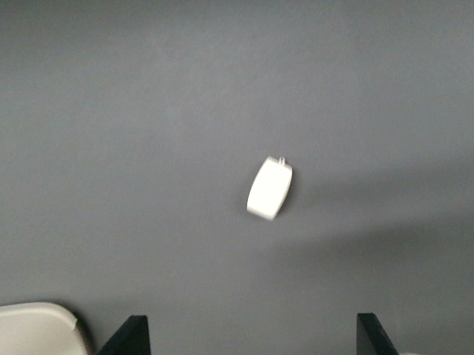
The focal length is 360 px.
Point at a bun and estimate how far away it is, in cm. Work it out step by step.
Pixel: (272, 188)
Edges: (253, 180), (288, 194)
Apparent size = √((288 - 253)² + (194 - 180)²) = 38 px
Actual size ≈ 4.2 cm
Distance from the camera = focal length × actual size / apparent size = 360 × 4.2 / 38 = 39.8 cm
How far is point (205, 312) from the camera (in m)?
0.462
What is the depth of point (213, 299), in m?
0.458
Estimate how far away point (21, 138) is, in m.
0.423
